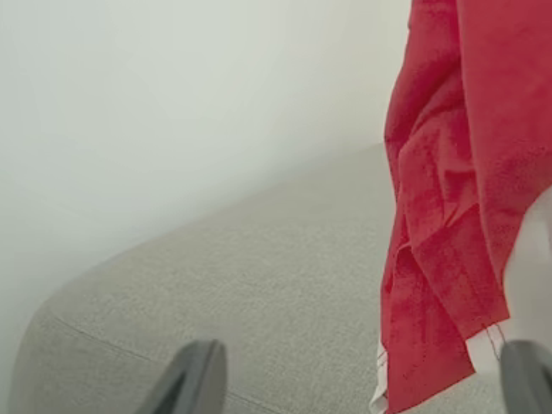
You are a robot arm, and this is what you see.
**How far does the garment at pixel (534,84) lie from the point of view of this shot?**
About 0.194 metres

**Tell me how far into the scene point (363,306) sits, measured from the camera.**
About 0.628 metres

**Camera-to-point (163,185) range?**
About 1.045 metres

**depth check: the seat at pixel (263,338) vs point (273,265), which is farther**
Point (273,265)

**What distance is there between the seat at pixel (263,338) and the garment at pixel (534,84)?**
About 0.425 metres

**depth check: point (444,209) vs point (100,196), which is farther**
Point (100,196)

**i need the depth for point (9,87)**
About 0.812 metres

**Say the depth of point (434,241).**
About 0.261 metres

